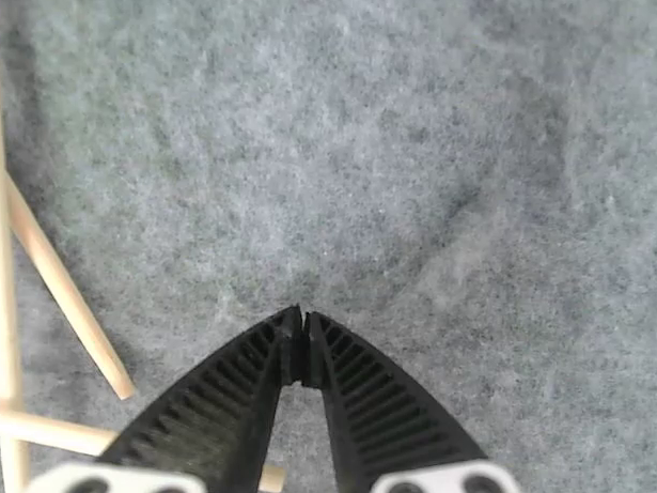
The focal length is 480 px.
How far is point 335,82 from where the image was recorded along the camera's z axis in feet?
0.441

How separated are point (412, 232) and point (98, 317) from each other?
0.090 meters

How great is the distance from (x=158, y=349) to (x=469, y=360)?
0.091 metres

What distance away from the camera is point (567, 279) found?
0.149 m

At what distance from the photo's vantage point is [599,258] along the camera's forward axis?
5.88 inches

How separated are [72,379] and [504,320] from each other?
12.5 centimetres

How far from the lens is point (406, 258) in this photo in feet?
0.464

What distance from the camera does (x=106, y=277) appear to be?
131mm

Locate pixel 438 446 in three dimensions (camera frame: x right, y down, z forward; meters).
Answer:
(0.019, 0.035, 0.085)

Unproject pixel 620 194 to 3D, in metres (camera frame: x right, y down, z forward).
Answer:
(0.090, -0.016, 0.148)

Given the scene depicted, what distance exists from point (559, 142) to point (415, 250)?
0.179ft

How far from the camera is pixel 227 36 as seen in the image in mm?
130

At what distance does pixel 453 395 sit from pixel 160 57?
127 millimetres

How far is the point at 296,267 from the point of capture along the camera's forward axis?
13.8 cm

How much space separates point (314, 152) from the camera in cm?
13.5

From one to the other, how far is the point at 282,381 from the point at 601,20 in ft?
0.455

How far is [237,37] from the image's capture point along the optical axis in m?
0.130

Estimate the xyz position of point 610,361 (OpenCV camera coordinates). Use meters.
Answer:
(0.090, 0.037, 0.153)
